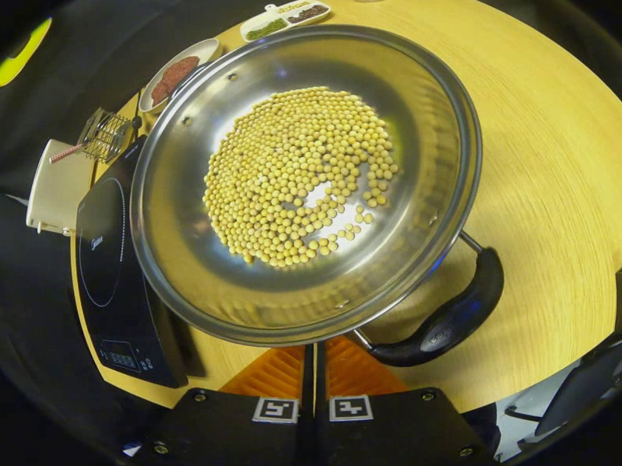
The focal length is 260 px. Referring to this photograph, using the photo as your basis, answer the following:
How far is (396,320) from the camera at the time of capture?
0.159 meters

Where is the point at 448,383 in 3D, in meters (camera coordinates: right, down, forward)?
(0.102, 0.129, 0.131)

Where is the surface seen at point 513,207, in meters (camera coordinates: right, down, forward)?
(0.150, -0.020, 0.138)

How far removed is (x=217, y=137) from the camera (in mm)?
221

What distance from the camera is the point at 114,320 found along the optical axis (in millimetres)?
212

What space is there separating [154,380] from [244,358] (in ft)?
0.384

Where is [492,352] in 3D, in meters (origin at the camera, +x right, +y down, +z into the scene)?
(0.132, 0.100, 0.125)

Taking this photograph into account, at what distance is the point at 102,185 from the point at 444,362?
46.8 cm

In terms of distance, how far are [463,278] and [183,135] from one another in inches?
11.13

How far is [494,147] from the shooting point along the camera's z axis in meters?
0.149

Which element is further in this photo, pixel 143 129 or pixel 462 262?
pixel 143 129

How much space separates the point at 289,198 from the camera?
18.5cm

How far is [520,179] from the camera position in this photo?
0.138m

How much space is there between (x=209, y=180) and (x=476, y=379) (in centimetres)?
30.1

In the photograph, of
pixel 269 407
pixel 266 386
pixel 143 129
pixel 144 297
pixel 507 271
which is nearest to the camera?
pixel 269 407

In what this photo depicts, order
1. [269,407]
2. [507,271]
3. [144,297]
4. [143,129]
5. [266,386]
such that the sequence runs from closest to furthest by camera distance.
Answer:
1. [269,407]
2. [266,386]
3. [507,271]
4. [144,297]
5. [143,129]

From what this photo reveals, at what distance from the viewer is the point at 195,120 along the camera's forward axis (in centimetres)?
20.7

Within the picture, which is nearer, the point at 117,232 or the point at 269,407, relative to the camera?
the point at 269,407

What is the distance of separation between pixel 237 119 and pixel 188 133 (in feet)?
0.173

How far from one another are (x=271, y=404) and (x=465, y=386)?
0.159 metres

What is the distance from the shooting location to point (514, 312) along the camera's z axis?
12.4cm

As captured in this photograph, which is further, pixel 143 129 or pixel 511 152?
pixel 143 129

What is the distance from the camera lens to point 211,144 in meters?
0.222
